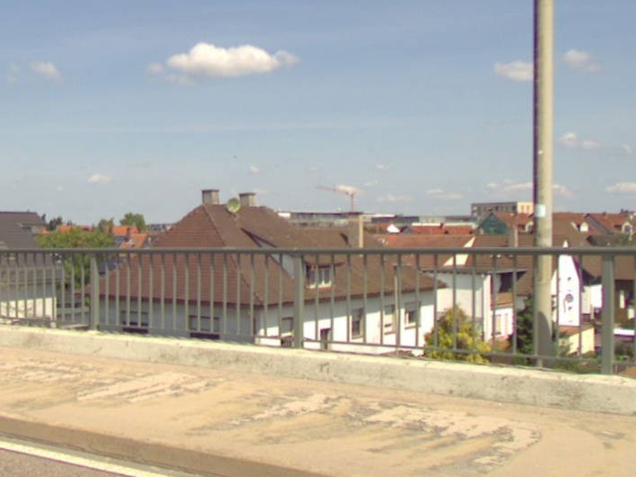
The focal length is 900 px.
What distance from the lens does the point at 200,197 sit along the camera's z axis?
40608 mm

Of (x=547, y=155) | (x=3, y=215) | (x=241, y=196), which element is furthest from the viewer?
(x=3, y=215)

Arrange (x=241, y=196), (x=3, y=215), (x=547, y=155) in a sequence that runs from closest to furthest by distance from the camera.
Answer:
(x=547, y=155) → (x=241, y=196) → (x=3, y=215)

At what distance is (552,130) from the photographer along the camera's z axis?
7.46 metres

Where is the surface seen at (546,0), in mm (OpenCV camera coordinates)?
(1691, -1781, 7479)

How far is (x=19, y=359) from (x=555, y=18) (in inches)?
231

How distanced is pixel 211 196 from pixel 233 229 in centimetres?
196

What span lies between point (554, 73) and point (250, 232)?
108 ft

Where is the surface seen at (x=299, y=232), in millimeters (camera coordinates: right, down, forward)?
(-1003, -276, 44083)

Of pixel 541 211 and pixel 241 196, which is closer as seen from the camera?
pixel 541 211

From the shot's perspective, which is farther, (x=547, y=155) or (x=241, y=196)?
(x=241, y=196)

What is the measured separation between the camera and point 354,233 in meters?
47.4

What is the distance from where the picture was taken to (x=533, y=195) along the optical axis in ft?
24.7

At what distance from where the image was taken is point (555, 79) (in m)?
7.54

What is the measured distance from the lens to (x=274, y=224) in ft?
142

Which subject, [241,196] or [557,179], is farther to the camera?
[241,196]

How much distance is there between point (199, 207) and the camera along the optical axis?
39.5m

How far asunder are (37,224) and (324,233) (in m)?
19.9

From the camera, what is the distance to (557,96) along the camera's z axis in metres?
7.55

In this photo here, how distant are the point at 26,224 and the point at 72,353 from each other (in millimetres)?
48123

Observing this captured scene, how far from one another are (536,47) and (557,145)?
76 cm

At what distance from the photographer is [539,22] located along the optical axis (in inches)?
296

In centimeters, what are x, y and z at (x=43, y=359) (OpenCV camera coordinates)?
(-283, 124, 906)
